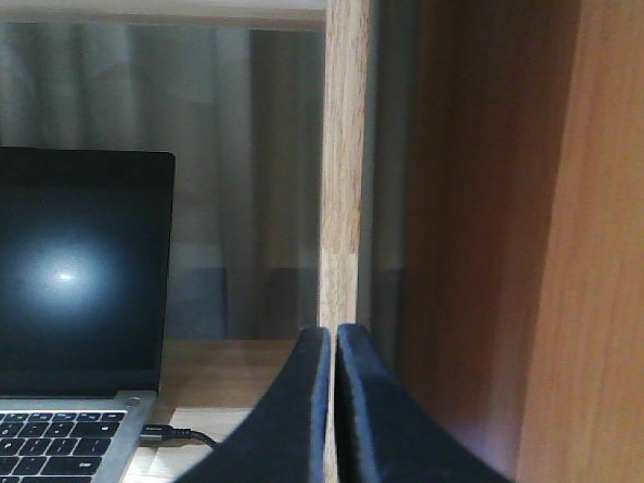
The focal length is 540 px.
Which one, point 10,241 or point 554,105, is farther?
point 10,241

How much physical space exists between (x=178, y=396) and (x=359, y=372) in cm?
41.6

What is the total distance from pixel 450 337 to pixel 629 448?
0.946ft

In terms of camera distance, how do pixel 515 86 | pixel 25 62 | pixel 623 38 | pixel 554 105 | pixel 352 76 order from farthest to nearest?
pixel 25 62 → pixel 515 86 → pixel 554 105 → pixel 623 38 → pixel 352 76

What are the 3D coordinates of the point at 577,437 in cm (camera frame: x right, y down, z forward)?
(14.9, 11.4, 31.3)

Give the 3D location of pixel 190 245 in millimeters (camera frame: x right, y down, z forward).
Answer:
(-165, 5, 675)

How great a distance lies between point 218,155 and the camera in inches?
25.53

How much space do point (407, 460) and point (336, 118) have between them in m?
0.211

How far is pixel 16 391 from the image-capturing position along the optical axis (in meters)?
0.464

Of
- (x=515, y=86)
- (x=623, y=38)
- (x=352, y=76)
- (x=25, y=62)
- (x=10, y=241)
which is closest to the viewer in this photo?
(x=352, y=76)

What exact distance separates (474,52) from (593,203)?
0.239 metres

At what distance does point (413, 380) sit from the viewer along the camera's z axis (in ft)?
2.185

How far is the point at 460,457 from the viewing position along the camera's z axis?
6.9cm

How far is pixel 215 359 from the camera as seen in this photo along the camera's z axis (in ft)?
1.741

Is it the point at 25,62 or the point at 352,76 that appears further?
the point at 25,62

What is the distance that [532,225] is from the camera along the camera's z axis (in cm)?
37.6

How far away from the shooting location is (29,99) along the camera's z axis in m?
0.619

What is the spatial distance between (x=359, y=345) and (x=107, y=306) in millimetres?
426

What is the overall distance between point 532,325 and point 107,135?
0.504 metres

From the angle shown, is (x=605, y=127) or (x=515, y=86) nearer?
(x=605, y=127)

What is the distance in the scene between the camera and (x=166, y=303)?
1.599 feet

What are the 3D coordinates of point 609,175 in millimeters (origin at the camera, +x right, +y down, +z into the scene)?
(164, -38, 304)

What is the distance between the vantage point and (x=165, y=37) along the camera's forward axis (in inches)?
24.80
